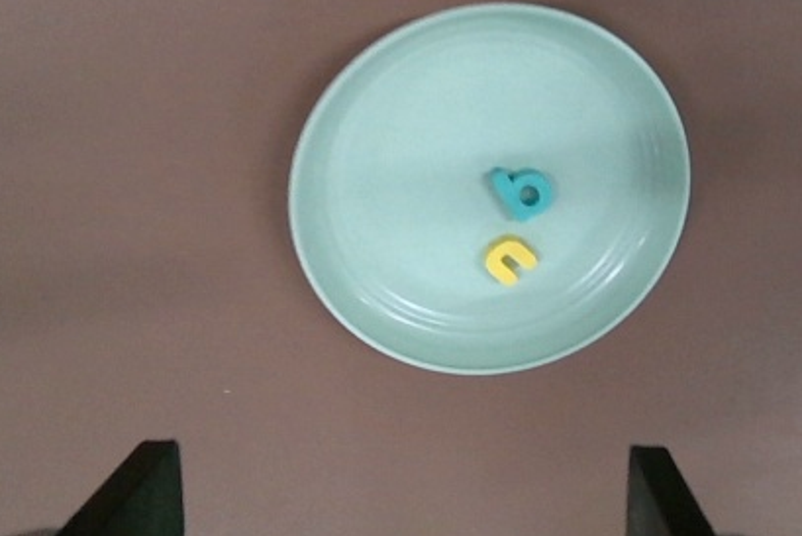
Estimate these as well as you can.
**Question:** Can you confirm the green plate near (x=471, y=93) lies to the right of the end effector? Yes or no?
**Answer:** yes

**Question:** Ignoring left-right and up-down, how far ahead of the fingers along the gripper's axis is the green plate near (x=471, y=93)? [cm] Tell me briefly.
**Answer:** Estimated 21.7 centimeters.

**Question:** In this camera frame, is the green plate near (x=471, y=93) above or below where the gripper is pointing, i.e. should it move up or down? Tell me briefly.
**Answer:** Up, in its own frame.

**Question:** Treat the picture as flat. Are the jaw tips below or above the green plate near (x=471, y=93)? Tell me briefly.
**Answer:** In the picture, the jaw tips are below the green plate near (x=471, y=93).

